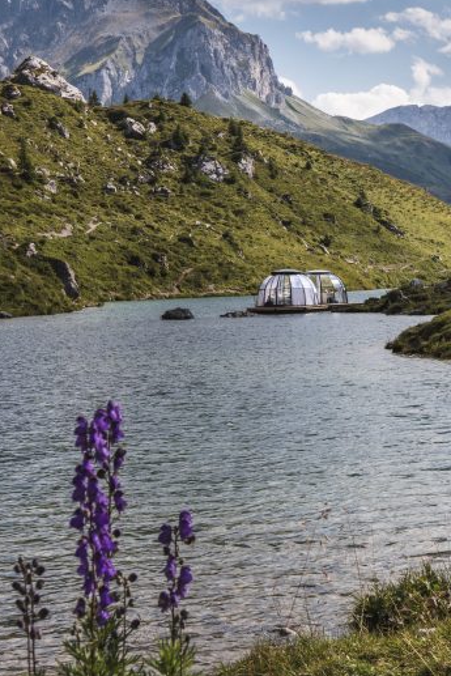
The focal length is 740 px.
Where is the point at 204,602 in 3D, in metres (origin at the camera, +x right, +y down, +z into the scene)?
(-0.42, 5.36, 14.98)

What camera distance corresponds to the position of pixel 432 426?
1326 inches

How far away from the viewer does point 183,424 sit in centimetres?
3600

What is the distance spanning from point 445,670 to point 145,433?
2518 cm

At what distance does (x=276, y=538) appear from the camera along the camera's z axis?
19183 millimetres

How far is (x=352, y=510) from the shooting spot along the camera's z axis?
21.4 m

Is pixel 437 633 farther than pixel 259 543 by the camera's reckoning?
No

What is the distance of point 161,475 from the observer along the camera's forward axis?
26173 millimetres

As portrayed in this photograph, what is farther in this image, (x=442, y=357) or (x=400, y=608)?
(x=442, y=357)

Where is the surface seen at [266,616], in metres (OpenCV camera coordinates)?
(0.78, 5.38, 14.23)

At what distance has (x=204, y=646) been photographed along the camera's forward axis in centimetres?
1300

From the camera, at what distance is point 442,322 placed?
242ft

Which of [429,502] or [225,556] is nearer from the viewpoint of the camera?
[225,556]

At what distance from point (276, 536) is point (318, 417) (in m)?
17.9

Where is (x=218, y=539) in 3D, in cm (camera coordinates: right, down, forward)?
(-17, 524, 1920)

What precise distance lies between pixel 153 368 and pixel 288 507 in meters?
40.2

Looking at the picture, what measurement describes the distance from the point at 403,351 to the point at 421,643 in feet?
195

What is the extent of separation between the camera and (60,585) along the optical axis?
16230mm

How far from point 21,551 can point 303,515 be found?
778cm

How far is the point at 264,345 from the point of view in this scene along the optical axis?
7865cm

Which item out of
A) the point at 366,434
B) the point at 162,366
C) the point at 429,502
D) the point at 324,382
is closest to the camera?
the point at 429,502

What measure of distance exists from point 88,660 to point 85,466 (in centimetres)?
192

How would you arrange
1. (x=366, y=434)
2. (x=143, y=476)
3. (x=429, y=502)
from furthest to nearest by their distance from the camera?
(x=366, y=434) → (x=143, y=476) → (x=429, y=502)
